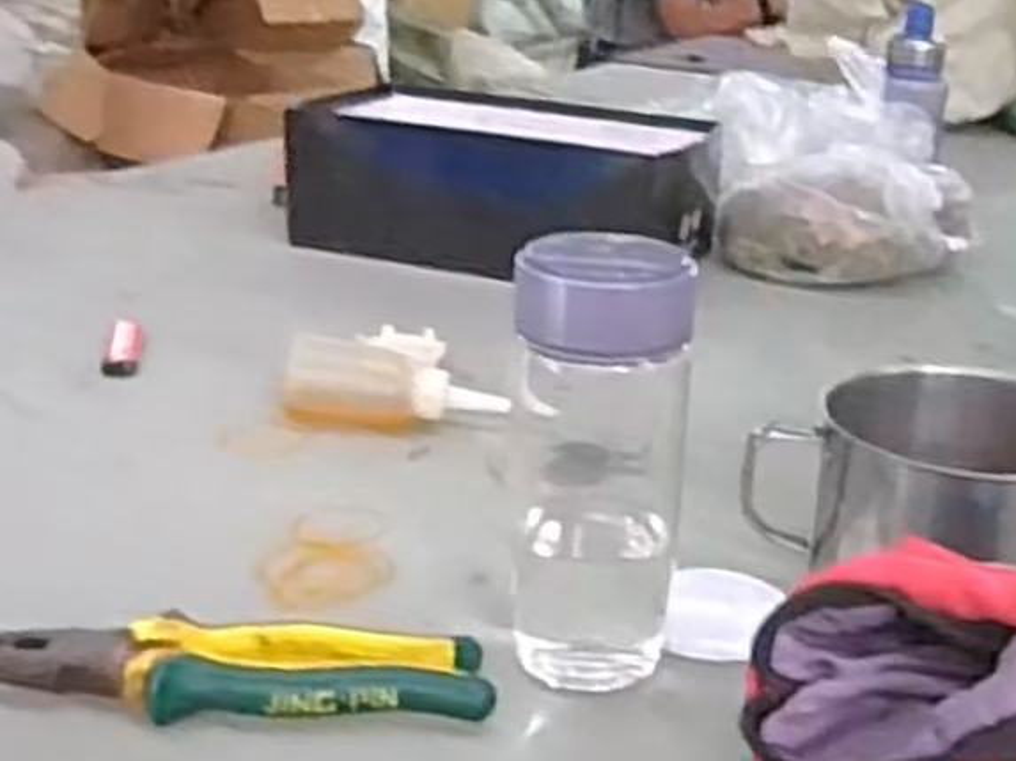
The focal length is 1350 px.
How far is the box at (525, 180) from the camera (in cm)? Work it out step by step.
Edges: (285, 164), (714, 212)
Actual span ~ 37.2 cm
Apparent span = sqrt((714 - 285)**2 + (212 - 164)**2) = 432 px
Distance = focal length * actual span / apparent span = 1350 * 37.2 / 432 = 116.3 cm
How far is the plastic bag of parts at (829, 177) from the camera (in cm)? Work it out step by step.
Edges: (714, 198), (973, 197)
Actual span ~ 23.3 cm
Apparent span = sqrt((973 - 714)**2 + (198 - 197)**2) = 259 px
Distance = focal length * actual span / apparent span = 1350 * 23.3 / 259 = 121.4 cm
